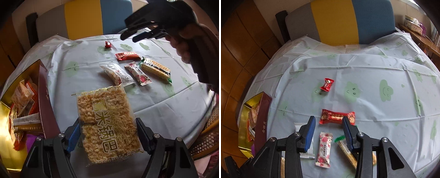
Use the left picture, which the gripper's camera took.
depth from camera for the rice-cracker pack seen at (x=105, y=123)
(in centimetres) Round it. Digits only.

9

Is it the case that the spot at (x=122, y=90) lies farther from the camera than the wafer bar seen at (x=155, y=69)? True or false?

false

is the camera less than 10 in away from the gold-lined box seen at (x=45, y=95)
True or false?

true

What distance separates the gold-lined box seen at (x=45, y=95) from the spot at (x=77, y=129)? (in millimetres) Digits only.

105

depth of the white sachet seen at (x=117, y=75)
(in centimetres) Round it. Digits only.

17

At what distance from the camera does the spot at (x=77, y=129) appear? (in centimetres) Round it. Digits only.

9

